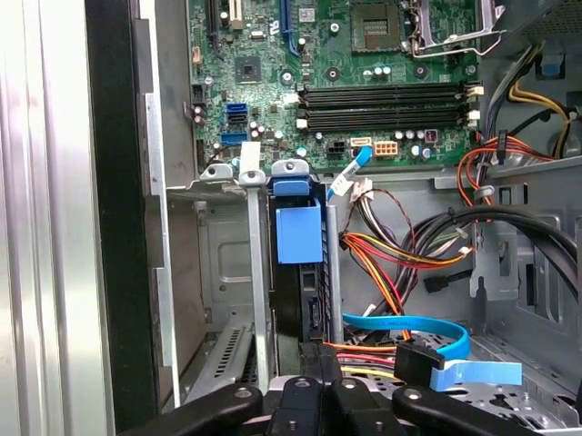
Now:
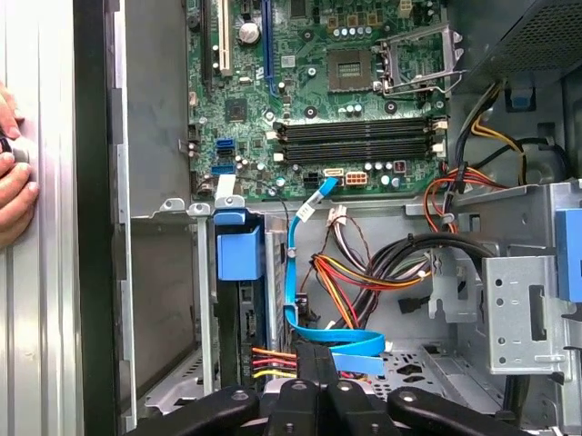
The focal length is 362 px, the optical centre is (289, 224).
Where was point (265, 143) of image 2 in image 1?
[281, 108]
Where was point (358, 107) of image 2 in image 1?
[387, 70]
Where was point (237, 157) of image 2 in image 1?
[252, 124]
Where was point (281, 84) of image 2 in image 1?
[301, 41]
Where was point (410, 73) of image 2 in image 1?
[440, 33]
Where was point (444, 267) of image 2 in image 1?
[486, 243]
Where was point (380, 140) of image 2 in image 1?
[410, 107]
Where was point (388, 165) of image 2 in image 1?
[420, 134]
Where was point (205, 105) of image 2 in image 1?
[210, 63]
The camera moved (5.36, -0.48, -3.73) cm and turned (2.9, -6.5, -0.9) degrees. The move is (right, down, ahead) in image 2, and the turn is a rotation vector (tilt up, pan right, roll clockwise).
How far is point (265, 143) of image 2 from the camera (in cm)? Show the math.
Same point in image 1: (281, 108)
Lens distortion: small
Without the rotation = (281, 108) rotated by (-2.9, 6.5, 0.9) degrees = (324, 128)
Shift in x = 324 - 265 = 59 px
Pixels from centre = 324 - 289 = 35 px
Depth = (focal length · move right - pixels from centre · move ahead) / shift = (362 · 5.36 - 35 · (-3.73)) / 59 = (1940.32 - (-130.55)) / 59 = 2070.87 / 59 = 35.1 cm
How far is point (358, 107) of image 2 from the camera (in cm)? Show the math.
Same point in image 1: (387, 70)
Lens distortion: small
Without the rotation = (387, 70) rotated by (-2.9, 6.5, 0.9) degrees = (433, 88)
Shift in x = 433 - 358 = 75 px
Pixels from centre = 433 - 289 = 144 px
Depth = (focal length · move right - pixels from centre · move ahead) / shift = (362 · 5.36 - 144 · (-3.73)) / 75 = (1940.32 - (-537.12)) / 75 = 2477.44 / 75 = 33.0 cm
